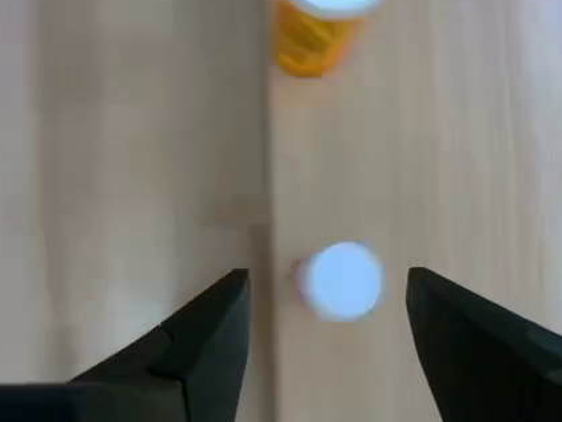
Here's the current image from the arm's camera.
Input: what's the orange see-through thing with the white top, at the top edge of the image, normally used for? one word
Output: storage
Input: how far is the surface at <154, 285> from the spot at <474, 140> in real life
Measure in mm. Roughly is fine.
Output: 191
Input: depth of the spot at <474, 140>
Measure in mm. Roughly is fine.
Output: 228
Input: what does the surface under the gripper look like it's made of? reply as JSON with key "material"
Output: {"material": "wood"}
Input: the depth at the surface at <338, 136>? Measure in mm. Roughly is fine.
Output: 221
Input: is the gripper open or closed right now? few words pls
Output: open, fingers apart
